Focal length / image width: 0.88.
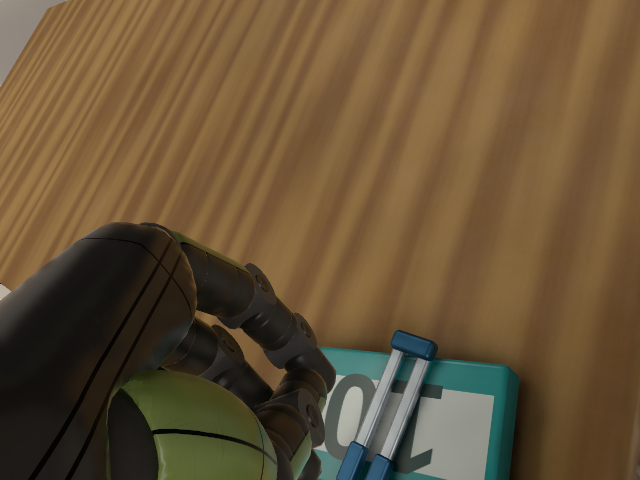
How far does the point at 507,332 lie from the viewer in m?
0.31

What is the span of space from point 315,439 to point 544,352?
0.581 ft

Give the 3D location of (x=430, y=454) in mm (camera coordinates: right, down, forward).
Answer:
(54, 106, 279)

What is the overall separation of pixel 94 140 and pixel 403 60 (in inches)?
16.58

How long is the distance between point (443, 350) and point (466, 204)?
95 mm

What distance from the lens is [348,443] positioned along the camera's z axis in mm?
306

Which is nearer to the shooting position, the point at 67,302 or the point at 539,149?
the point at 67,302

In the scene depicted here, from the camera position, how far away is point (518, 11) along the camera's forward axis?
0.41m

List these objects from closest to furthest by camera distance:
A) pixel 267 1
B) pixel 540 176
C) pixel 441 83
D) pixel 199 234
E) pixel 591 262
pixel 591 262
pixel 540 176
pixel 441 83
pixel 199 234
pixel 267 1

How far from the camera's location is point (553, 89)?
1.182 feet

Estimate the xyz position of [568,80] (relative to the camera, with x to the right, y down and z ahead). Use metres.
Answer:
(0.156, -0.100, 0.357)

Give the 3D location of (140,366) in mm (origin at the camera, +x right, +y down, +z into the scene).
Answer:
(-33, 23, 103)

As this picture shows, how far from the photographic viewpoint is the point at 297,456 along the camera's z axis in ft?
0.47

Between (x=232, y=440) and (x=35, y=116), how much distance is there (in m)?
0.87

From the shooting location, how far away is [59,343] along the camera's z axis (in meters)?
0.09

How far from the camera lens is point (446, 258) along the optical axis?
34.9cm

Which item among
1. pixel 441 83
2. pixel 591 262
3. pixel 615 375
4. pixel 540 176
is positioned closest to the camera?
pixel 615 375

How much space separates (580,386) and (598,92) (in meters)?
0.18

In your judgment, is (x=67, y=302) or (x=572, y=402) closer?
(x=67, y=302)

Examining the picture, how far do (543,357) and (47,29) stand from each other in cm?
101.6

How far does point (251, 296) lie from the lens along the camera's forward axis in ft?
0.56

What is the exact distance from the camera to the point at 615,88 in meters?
0.34

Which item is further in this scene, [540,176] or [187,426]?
[540,176]
